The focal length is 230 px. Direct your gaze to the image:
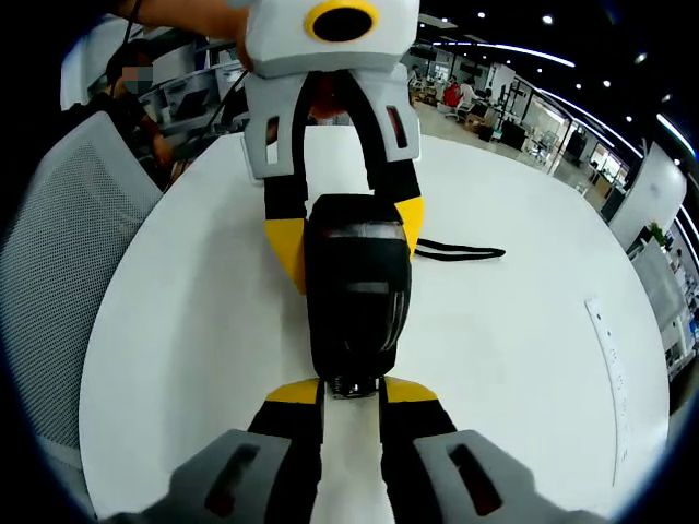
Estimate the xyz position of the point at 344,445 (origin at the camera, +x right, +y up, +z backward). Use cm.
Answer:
(-0.5, -9.8, -10.2)

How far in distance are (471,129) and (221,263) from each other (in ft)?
15.064

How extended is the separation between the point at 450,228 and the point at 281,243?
182 millimetres

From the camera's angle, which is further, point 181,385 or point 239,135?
point 239,135

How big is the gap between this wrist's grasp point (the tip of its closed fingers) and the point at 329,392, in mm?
20

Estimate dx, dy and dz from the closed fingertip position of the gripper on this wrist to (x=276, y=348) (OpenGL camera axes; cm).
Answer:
(-5.2, 1.3, -1.0)

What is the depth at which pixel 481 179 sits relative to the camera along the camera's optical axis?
0.327m

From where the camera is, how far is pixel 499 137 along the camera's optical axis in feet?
10.048

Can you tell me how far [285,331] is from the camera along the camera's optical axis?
143 mm

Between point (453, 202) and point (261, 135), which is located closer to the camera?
point (261, 135)

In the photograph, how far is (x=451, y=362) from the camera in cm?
13.8

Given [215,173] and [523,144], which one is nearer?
[215,173]

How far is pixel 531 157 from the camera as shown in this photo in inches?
125.42

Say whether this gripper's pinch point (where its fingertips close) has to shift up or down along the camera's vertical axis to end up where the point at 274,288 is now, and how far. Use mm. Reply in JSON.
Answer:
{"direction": "up", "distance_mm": 49}

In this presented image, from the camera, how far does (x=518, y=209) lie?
286 millimetres

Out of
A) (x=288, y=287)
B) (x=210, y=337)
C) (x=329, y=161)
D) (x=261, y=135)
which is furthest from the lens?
(x=329, y=161)

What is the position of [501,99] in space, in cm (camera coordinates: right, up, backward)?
(288.9, 332.7, -282.1)

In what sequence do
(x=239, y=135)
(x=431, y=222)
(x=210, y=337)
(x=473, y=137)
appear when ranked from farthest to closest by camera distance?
(x=473, y=137)
(x=239, y=135)
(x=431, y=222)
(x=210, y=337)

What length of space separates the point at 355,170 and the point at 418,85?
598.9cm

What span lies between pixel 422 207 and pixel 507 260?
0.154 metres

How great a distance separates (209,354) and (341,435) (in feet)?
0.322

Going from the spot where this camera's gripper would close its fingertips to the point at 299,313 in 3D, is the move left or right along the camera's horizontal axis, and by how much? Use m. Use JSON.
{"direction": "left", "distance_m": 0.040}

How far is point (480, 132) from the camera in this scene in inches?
123.61

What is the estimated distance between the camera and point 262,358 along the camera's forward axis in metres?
0.130

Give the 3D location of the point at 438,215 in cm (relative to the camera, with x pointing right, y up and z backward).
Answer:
(9.5, 6.2, -23.8)

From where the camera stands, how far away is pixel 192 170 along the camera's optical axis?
0.904 feet

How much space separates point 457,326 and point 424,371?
0.045m
